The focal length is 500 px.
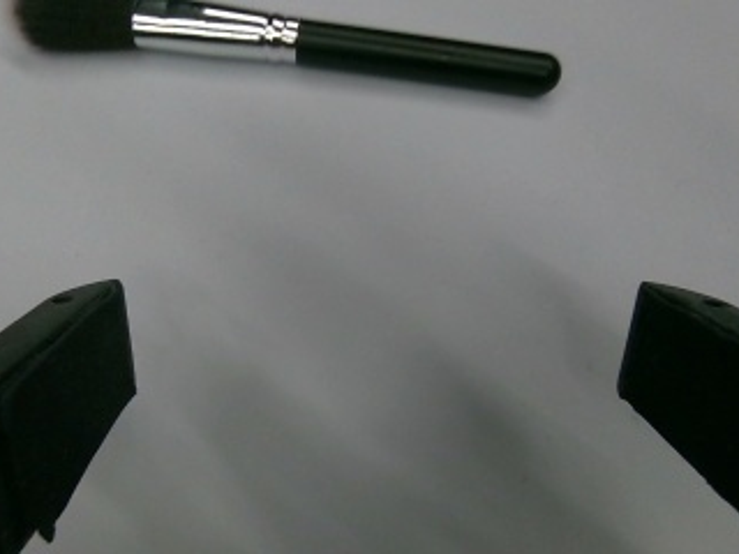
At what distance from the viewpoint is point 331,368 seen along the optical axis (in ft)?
0.39

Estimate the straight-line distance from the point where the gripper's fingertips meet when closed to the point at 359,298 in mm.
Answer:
14

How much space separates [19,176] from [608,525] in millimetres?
168

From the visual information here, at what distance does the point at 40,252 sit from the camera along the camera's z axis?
119 millimetres

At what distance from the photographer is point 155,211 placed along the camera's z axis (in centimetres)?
12.7

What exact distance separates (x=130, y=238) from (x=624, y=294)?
0.13 meters

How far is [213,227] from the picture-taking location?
0.13 m

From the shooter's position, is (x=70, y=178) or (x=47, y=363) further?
(x=70, y=178)

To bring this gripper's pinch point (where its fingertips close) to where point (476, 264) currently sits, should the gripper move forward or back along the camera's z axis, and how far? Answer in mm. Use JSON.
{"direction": "forward", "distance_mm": 20}

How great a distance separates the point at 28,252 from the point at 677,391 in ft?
0.46

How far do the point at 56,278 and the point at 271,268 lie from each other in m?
0.05

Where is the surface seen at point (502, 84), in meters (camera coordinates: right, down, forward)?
(0.037, -0.054, 0.143)

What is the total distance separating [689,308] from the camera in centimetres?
7.7

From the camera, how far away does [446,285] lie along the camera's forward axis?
13.0 cm

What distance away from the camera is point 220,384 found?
0.378ft

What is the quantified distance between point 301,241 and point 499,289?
0.05m

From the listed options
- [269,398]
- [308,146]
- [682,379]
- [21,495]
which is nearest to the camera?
[21,495]

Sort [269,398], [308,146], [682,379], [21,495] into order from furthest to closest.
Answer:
[308,146] → [269,398] → [682,379] → [21,495]

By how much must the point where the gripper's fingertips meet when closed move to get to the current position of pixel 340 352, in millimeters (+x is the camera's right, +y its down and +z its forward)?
(-7, 12, 8)

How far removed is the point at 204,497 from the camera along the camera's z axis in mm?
107

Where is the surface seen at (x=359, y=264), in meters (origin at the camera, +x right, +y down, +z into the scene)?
(-0.003, -0.003, 0.129)

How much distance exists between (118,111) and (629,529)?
0.541 ft

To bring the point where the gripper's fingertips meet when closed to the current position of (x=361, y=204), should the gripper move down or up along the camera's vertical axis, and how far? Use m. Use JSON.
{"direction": "up", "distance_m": 0.026}

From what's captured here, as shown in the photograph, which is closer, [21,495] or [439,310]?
[21,495]

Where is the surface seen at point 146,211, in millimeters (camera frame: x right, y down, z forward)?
(-58, -17, 126)

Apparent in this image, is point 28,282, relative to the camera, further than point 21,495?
Yes

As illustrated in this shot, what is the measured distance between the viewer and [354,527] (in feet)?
0.36
